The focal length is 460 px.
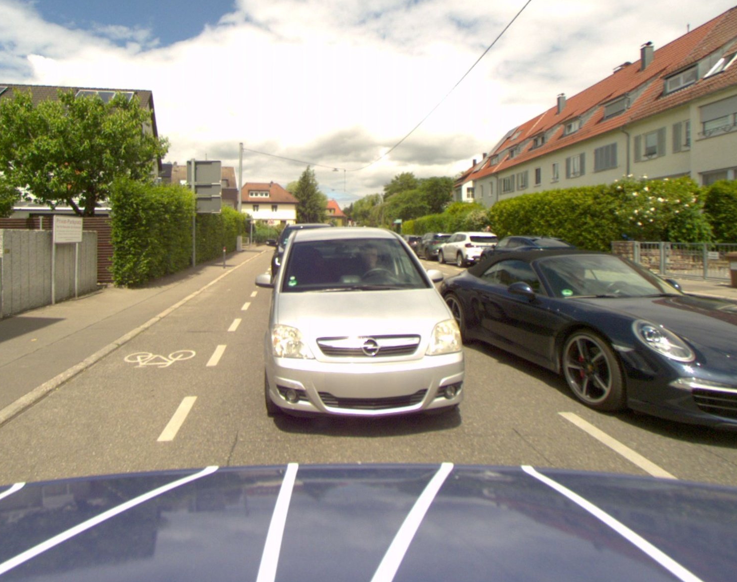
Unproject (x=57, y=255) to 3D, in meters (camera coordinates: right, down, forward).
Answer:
(-6.92, -0.75, 9.11)

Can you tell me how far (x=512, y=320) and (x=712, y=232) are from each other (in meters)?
17.9

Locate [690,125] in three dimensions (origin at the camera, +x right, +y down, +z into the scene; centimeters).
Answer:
(1554, -836, 2475)

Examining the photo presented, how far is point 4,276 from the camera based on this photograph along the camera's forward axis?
7.37 metres

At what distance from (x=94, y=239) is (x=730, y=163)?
24.1 metres

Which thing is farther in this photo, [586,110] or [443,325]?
[586,110]

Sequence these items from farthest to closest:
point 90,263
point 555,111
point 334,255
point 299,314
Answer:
point 555,111
point 90,263
point 334,255
point 299,314

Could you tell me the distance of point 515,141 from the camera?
50.3 meters

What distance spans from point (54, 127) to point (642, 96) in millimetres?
32004

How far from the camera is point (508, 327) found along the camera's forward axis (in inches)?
211

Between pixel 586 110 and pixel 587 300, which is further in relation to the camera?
pixel 586 110

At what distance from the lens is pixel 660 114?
84.3 feet

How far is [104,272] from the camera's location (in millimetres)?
11728

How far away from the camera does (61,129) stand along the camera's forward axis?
10534mm

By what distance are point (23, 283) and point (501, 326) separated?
8.52 meters

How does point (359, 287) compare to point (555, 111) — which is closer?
point (359, 287)

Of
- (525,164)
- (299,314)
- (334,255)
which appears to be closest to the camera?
(299,314)

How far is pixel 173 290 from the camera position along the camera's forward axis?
41.4 feet

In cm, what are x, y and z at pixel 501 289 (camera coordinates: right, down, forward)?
(166, -5, 642)

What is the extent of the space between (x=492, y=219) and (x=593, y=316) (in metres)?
23.6

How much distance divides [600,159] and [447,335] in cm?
3250

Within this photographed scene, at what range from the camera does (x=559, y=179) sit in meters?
37.0

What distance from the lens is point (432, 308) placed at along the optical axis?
4.17 m
